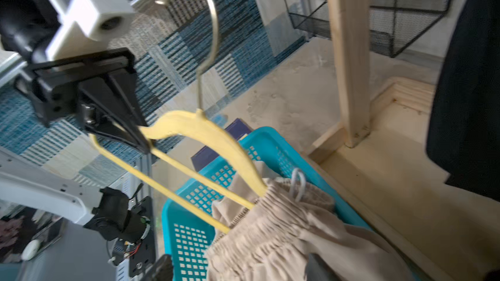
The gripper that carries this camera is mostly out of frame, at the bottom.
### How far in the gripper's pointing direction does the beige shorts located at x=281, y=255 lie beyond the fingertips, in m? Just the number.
0.046

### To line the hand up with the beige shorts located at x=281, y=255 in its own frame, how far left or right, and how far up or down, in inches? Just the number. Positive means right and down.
1.3, 2.0

